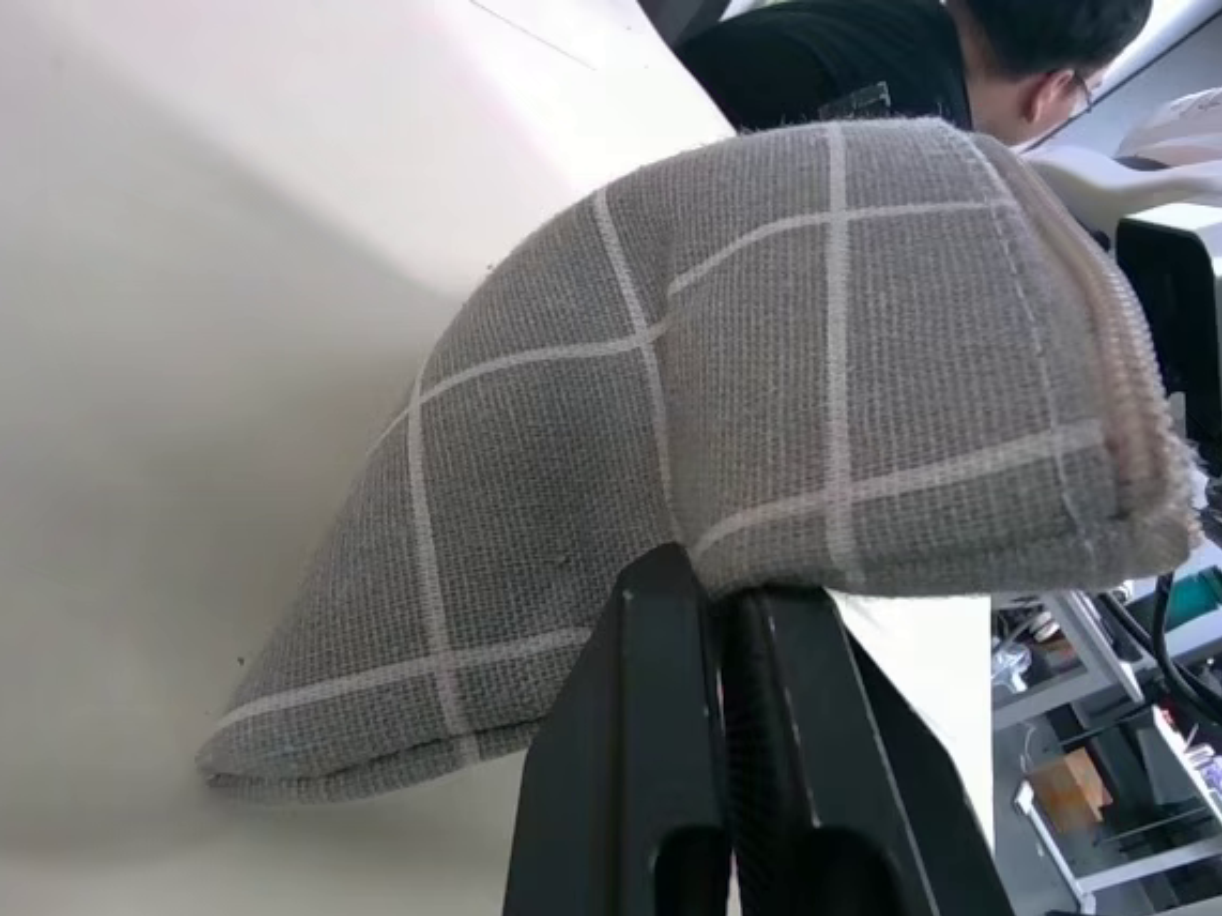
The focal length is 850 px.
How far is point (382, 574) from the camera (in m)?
0.102
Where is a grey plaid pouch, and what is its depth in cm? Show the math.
Position in the image: (818, 354)
Endpoints: (333, 530), (1133, 301)
Span in pixels = sqrt((1133 - 333)^2 + (530 - 301)^2) = 832 px
Actual span: about 9.5 cm
Depth = focal length * actual span / span in pixels = 850 * 9.5 / 832 = 9.7 cm
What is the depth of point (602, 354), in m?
0.113
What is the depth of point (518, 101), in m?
0.329
